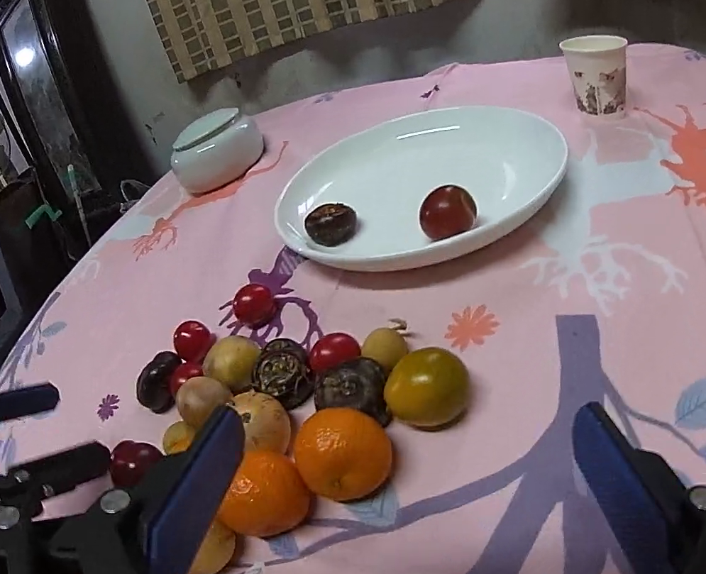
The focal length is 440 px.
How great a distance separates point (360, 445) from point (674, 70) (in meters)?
0.583

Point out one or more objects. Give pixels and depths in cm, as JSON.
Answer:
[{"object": "orange", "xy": [265, 498], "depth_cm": 17.5}]

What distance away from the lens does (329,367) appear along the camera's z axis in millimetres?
233

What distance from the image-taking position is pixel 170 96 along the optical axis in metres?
1.359

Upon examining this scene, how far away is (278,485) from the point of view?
0.180m

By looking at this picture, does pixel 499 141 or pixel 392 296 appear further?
pixel 499 141

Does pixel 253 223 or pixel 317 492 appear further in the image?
pixel 253 223

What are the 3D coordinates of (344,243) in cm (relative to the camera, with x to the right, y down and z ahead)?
(-0.7, -3.5, 35.2)

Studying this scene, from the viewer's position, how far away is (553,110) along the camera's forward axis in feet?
1.361

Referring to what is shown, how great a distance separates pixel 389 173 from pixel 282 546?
0.343 m

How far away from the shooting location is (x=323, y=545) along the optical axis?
181mm

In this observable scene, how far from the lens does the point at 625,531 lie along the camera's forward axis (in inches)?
2.78

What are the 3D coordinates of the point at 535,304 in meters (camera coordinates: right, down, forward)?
(0.108, 0.010, 0.242)

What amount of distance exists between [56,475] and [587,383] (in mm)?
253

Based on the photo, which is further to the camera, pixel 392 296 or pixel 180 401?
pixel 392 296

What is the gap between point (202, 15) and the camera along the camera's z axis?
987 mm

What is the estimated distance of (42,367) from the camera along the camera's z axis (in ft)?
1.308

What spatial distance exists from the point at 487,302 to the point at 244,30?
3.780ft
